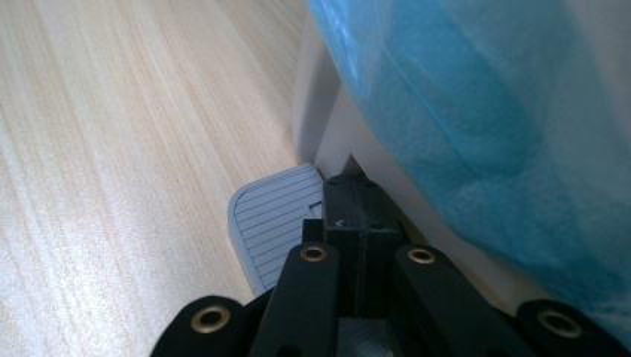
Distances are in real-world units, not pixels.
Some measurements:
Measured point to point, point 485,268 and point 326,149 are 5.5 cm apart.
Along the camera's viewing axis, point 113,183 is 11.2 cm out.
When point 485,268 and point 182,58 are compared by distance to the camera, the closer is point 485,268.
